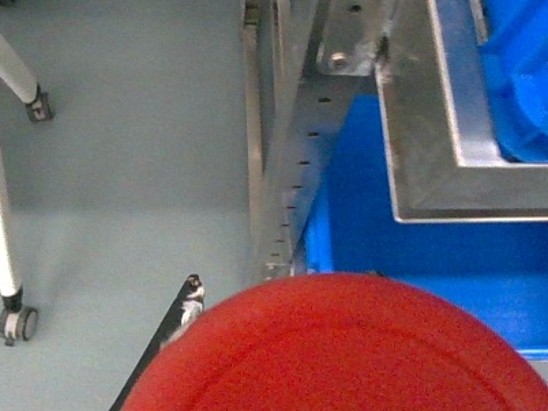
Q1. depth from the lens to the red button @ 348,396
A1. 3.3 in

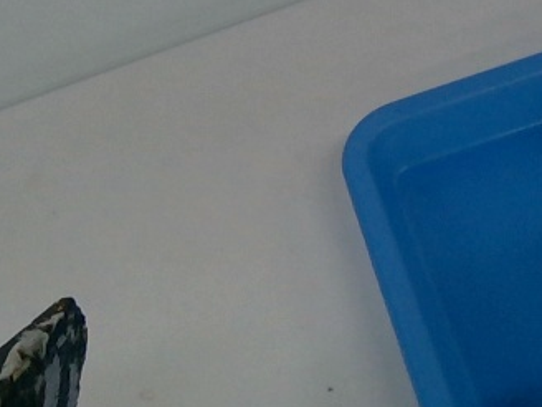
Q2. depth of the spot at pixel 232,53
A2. 18.1 in

